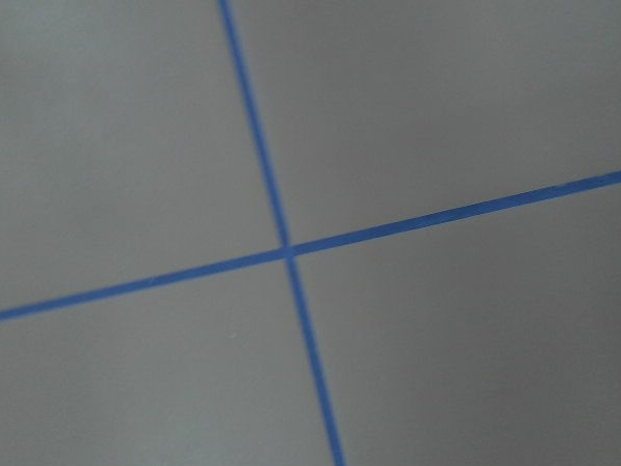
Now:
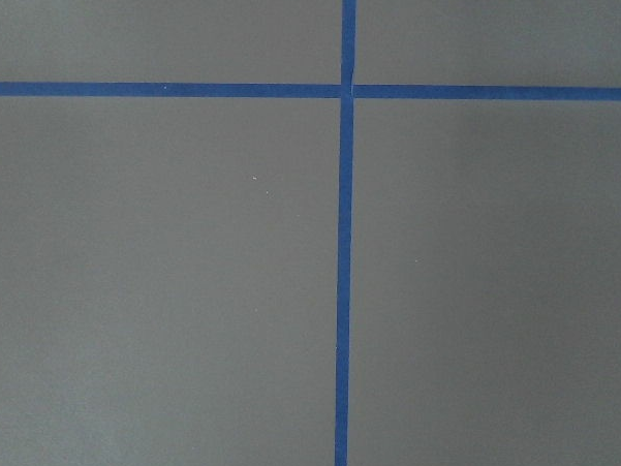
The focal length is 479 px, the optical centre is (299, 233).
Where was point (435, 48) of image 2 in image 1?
[349, 201]
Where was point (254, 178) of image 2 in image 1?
[233, 336]
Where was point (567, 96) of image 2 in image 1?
[475, 211]
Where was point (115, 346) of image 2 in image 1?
out of view
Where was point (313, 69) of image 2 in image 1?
[258, 242]
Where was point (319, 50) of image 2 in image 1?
[259, 226]
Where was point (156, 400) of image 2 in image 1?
out of view
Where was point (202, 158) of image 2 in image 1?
[190, 329]
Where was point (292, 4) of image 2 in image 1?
[230, 197]
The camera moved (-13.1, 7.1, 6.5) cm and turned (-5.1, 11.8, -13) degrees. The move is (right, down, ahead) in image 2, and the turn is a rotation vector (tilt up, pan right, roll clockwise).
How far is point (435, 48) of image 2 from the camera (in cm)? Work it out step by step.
In image 1: (349, 201)
Lens distortion: small
Without the rotation = (349, 201) rotated by (5.1, -11.8, 13) degrees = (262, 159)
Disparity in x = 262 - 435 = -173 px
Pixels from centre = 262 - 299 = -37 px
Depth = (focal length * move right - pixels from centre * move ahead) / disparity = (479 * (-13.1) - (-37) * 6.5) / (-173) = (-6274.9 - (-240.5)) / (-173) = -6034.4 / (-173) = 34.9 cm
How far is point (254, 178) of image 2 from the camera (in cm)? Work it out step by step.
In image 1: (233, 336)
Lens distortion: small
Without the rotation = (233, 336) rotated by (5.1, -11.8, 13) degrees = (112, 267)
Disparity in x = 112 - 254 = -142 px
Pixels from centre = 112 - 299 = -187 px
Depth = (focal length * move right - pixels from centre * move ahead) / disparity = (479 * (-13.1) - (-187) * 6.5) / (-142) = (-6274.9 - (-1215.5)) / (-142) = -5059.4 / (-142) = 35.6 cm
